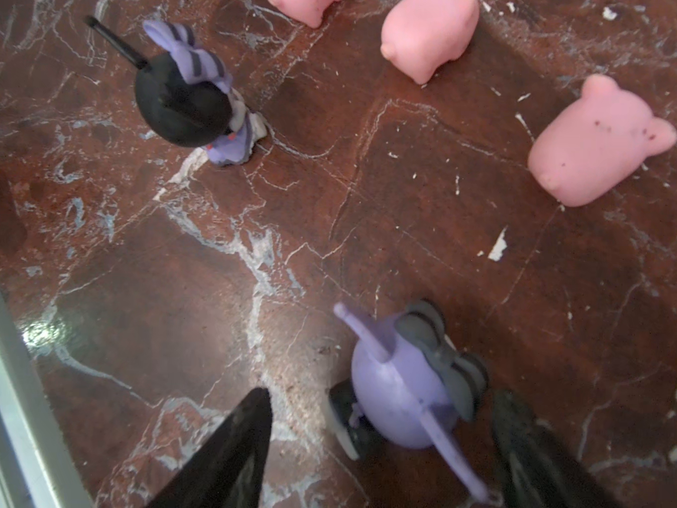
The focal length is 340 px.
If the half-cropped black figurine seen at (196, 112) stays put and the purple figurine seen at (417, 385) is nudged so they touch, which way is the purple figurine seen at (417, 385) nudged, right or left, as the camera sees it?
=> left
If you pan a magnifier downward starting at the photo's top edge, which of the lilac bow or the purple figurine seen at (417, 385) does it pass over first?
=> the lilac bow
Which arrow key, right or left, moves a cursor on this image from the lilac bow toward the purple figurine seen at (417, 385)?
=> right
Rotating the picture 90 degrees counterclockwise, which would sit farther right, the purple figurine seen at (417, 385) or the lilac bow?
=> the purple figurine
